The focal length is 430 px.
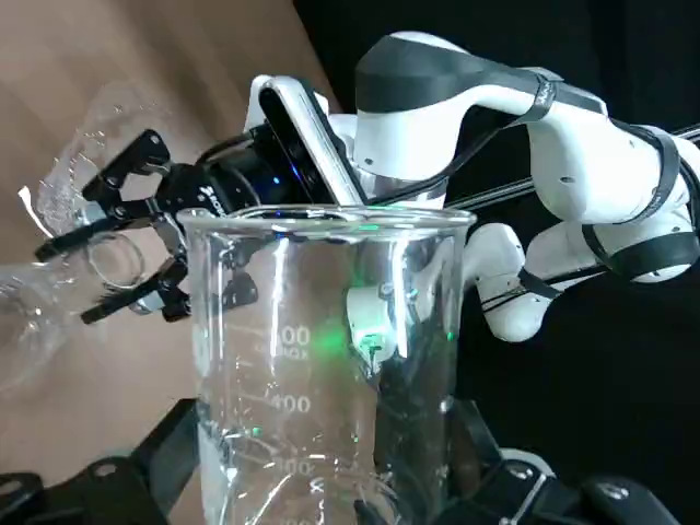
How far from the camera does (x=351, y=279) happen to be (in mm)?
122

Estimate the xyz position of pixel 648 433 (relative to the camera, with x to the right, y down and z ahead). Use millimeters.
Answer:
(516, 288, 733)

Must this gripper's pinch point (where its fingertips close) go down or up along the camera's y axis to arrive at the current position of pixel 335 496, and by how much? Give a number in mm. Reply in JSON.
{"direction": "down", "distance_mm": 22}

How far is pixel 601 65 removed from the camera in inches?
44.76

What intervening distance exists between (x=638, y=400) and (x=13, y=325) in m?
0.921

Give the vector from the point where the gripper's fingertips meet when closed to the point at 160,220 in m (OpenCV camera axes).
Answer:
(-0.123, -0.084, 0.133)

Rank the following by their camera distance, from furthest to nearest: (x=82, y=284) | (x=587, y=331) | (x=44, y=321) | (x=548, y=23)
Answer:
(x=548, y=23)
(x=587, y=331)
(x=82, y=284)
(x=44, y=321)

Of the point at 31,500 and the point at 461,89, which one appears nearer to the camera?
the point at 31,500

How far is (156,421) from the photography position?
1.428 feet

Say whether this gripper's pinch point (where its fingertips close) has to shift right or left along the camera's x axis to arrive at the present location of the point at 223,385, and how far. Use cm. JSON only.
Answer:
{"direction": "left", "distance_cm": 3.0}

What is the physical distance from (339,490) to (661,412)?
2.754ft

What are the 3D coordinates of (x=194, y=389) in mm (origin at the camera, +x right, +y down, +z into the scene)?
(-183, 141, 489)

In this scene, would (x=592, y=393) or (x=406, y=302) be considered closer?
(x=406, y=302)

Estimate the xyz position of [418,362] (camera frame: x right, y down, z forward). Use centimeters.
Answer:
(2.1, 2.9, 13.1)

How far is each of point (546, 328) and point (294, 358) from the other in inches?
35.51

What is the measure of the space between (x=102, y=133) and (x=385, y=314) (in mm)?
477

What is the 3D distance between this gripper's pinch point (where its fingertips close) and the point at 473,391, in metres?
0.828

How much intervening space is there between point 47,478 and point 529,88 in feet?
1.745

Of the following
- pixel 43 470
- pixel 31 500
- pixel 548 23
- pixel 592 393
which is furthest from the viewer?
pixel 548 23

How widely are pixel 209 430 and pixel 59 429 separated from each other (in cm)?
30.7

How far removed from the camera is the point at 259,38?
3.036 ft

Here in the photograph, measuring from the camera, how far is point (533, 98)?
0.404m

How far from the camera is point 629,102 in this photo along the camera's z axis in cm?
116.0

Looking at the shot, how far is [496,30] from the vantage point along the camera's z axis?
3.804ft

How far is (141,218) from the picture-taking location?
27.9 centimetres

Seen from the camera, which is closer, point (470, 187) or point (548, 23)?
point (548, 23)

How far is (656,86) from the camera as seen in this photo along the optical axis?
1.127 meters
